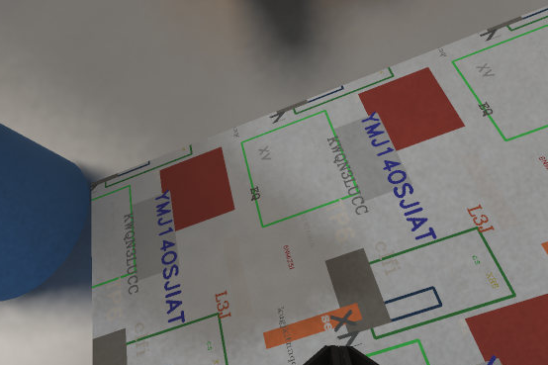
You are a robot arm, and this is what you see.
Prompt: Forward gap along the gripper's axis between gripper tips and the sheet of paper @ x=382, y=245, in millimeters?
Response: 44

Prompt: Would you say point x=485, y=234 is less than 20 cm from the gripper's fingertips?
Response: Yep

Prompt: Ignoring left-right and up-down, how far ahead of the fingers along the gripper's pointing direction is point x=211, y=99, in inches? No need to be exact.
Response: 4

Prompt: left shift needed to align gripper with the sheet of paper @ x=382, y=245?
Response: Nope

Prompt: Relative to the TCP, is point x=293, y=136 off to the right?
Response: Nope

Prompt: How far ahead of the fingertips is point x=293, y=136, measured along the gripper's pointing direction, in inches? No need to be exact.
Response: 3

